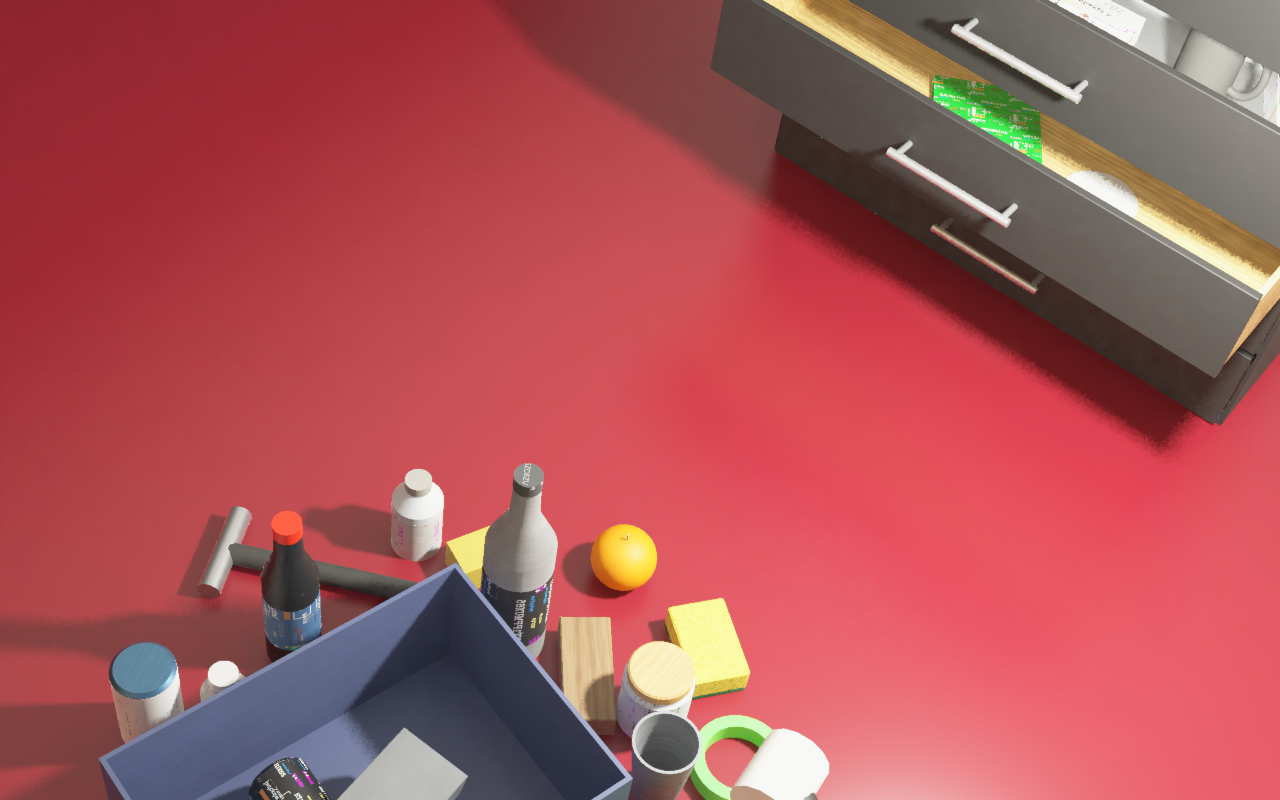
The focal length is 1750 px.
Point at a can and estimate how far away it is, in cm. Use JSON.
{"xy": [144, 688], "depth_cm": 173.1}
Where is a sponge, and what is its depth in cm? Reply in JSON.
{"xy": [709, 646], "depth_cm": 194.2}
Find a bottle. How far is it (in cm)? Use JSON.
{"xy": [417, 517], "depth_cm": 195.0}
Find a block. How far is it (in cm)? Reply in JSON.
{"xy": [588, 669], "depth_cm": 190.8}
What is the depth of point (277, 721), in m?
1.789
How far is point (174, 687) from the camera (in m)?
1.756
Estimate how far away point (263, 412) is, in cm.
212.5
